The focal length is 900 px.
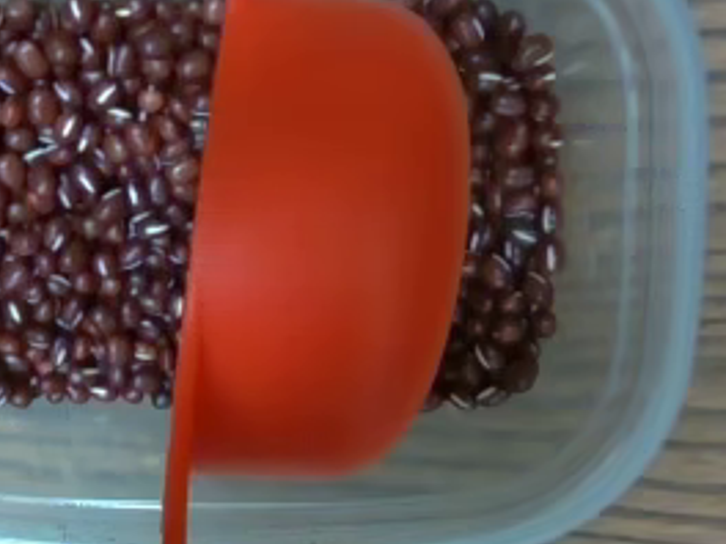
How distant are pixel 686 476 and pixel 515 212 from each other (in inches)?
3.69

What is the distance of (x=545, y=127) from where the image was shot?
0.596 feet

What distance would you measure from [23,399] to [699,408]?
0.530 feet

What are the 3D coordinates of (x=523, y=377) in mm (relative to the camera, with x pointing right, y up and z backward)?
(31, -21, -187)

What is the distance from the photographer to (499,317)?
18.8cm

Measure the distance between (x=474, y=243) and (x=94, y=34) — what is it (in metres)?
0.087

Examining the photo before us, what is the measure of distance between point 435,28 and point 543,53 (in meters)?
0.021

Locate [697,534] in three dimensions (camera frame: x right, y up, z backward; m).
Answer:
(0.081, -0.066, -0.238)

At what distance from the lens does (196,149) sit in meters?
0.176

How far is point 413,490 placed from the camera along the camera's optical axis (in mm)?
231

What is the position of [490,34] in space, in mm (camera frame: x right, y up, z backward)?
(23, 45, -180)

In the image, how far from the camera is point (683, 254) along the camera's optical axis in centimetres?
15.2

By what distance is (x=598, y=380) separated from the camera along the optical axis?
0.227 meters

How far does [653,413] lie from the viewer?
156 mm

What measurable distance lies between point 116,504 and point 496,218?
0.403ft

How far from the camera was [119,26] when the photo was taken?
17.1cm

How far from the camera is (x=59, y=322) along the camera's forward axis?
0.186 meters
